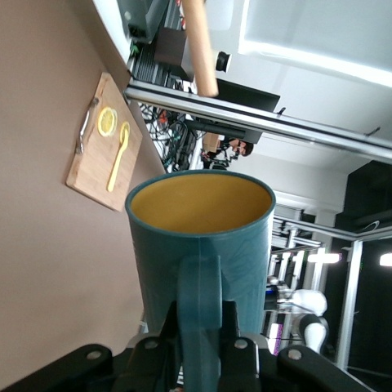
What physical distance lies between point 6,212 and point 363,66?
10.204 feet

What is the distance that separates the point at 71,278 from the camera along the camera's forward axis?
742 mm

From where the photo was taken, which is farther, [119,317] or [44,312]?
[119,317]

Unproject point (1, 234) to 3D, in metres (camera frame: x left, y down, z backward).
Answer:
(0.274, 0.054, -0.468)

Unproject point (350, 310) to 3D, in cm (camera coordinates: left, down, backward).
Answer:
(-82.4, 61.3, -160.9)

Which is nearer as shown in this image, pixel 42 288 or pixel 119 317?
pixel 42 288

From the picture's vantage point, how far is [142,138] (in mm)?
1020

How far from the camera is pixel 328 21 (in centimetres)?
243.2

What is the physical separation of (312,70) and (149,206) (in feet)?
10.155

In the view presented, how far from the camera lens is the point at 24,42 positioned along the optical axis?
1.392 ft

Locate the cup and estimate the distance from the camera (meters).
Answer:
(204, 237), 0.142 meters

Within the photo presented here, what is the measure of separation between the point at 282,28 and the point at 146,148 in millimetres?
2195

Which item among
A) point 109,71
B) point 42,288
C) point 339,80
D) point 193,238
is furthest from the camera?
point 339,80

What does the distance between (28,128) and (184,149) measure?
3.785 feet

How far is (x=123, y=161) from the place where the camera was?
852 mm

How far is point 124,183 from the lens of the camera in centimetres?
90.4

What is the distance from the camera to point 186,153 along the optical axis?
1.678 metres

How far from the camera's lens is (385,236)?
1480 millimetres
